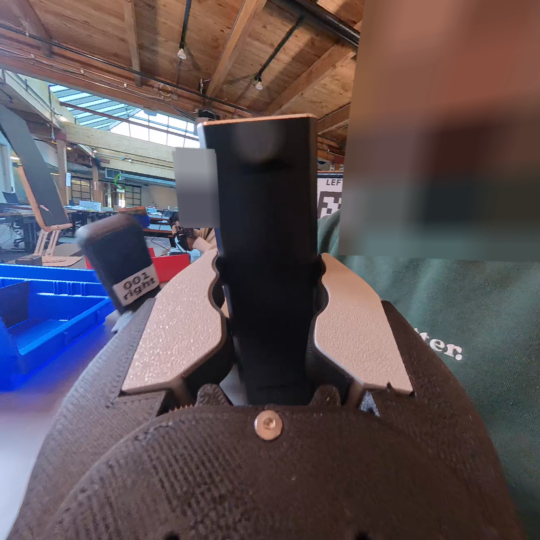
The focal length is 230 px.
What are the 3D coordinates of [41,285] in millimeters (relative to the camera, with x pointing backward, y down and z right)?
(-424, 29, -428)

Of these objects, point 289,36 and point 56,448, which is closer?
point 56,448

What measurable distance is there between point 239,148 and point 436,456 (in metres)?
0.109

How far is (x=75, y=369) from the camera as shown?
1.038 ft

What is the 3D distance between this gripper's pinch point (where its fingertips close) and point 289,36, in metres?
4.088

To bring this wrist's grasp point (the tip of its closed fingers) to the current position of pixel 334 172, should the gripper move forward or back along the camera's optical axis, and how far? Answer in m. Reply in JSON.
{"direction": "forward", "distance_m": 0.630}

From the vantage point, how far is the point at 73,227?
4.666 metres

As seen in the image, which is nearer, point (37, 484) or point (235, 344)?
point (37, 484)

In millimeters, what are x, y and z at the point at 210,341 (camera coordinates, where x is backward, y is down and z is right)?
(-73, 23, -19)

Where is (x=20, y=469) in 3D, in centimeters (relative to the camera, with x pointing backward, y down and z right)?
(-19.3, 17.0, -21.3)

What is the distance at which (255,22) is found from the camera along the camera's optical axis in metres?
2.851

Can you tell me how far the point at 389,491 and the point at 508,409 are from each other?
0.700 feet

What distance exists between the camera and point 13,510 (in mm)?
168

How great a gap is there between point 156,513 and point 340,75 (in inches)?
190.79

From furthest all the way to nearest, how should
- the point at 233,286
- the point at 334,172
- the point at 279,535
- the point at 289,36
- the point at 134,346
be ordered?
the point at 289,36, the point at 334,172, the point at 233,286, the point at 134,346, the point at 279,535

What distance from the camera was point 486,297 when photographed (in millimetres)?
200

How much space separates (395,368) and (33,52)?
607.9 cm

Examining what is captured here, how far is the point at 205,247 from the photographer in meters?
1.208

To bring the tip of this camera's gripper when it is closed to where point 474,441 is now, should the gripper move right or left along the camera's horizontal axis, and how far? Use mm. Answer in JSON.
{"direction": "right", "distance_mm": 47}

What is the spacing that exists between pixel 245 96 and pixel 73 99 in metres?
3.815

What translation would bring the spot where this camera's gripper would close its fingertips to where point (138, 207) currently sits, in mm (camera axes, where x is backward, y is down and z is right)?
(-3162, -896, -1923)

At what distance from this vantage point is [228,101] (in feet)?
15.383

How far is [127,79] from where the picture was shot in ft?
13.502

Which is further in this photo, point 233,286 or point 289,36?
point 289,36

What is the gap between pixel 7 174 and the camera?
15.728 feet

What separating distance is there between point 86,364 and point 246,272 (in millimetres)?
361

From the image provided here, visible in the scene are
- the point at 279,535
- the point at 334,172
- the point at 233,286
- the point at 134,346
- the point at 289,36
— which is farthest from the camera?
the point at 289,36
